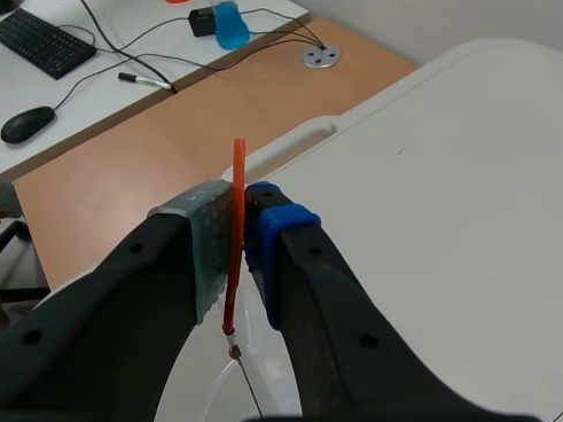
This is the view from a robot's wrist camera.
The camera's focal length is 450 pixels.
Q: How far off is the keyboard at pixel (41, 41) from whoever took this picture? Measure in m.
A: Close to 1.022 meters.
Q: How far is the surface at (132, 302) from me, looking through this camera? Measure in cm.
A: Looks like 8.0 centimeters.
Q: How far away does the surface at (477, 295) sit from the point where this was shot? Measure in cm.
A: Somewhere near 29.6 centimeters.
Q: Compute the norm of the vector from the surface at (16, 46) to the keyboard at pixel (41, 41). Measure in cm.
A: Estimated: 6.7 centimeters.
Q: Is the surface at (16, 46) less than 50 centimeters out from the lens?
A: no
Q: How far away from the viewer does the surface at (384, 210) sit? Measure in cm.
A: Around 34.8 centimeters.
